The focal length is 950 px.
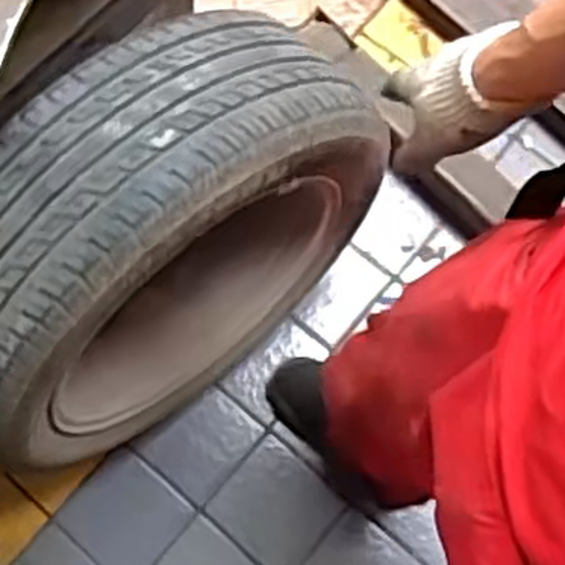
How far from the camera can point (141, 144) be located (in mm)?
866

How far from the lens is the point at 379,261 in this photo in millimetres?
1523

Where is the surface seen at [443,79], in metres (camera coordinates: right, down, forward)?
(0.109, -0.141, 0.671)

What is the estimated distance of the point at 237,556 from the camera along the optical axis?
4.625 ft

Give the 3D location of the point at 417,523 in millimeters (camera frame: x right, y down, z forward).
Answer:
(183, 336, 1396)

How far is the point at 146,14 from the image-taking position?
1.144 meters

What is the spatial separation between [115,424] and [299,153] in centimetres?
47.5

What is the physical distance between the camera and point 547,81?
0.610 metres

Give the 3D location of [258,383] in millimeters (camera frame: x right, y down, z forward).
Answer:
(-40, 153, 1465)

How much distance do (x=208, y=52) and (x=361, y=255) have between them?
64.4cm

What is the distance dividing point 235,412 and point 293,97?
2.080ft

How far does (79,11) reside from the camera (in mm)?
1039

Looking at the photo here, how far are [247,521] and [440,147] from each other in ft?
2.833

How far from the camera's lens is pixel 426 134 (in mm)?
698

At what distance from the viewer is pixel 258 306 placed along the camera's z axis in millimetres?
1277

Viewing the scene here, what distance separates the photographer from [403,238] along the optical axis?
5.034 feet

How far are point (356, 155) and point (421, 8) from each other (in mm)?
698
